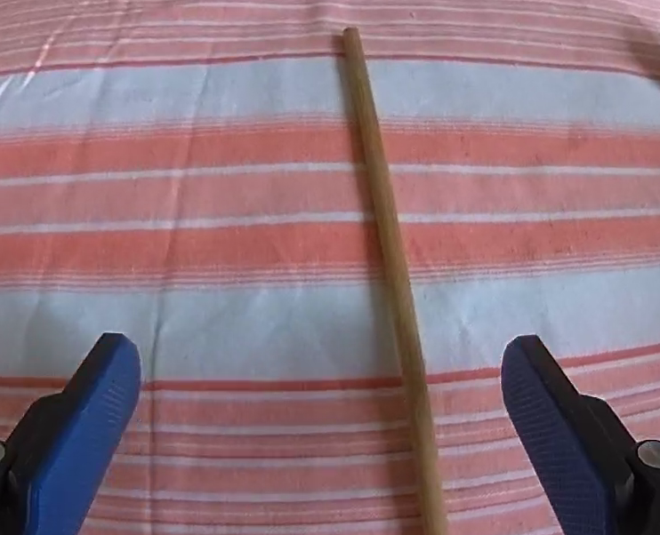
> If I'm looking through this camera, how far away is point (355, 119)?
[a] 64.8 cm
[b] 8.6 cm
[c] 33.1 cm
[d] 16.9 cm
d
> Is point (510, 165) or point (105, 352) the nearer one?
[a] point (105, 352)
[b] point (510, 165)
a
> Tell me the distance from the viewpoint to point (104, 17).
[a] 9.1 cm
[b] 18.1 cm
b
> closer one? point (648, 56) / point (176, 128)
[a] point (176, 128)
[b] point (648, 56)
a
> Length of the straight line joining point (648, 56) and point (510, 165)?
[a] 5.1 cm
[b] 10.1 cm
b
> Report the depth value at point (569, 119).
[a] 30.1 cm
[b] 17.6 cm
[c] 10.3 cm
b
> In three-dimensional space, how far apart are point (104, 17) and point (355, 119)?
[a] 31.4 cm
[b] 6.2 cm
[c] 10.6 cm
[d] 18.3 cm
c
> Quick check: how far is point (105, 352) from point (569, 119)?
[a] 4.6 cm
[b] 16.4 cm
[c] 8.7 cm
b
